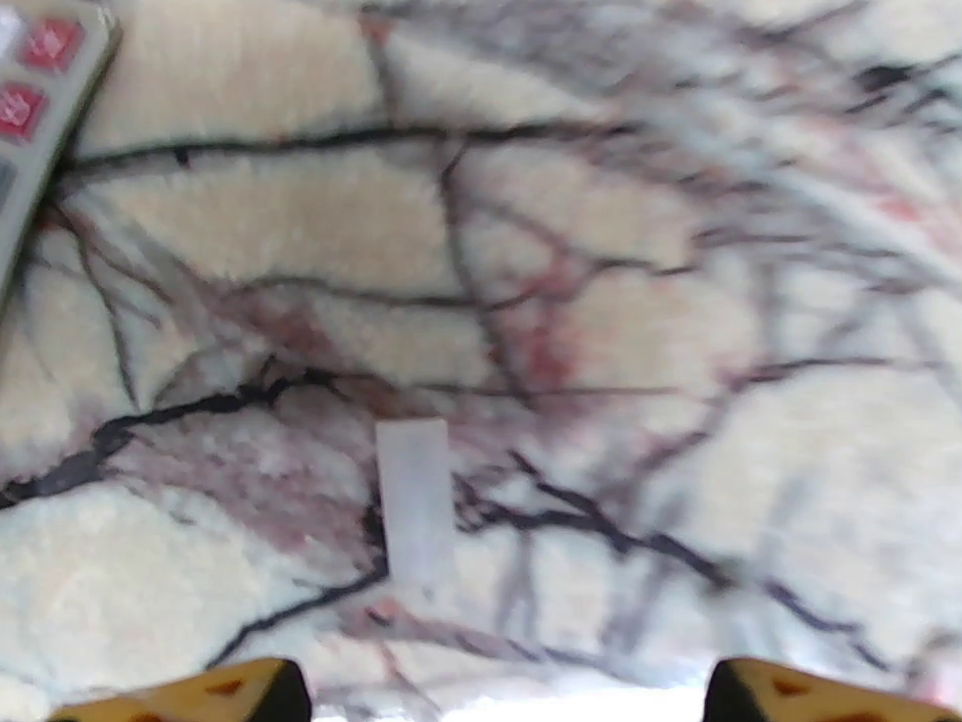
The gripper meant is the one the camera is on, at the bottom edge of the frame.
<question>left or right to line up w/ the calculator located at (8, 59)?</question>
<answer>left</answer>
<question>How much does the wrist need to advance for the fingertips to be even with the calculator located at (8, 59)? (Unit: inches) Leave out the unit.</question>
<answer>3</answer>
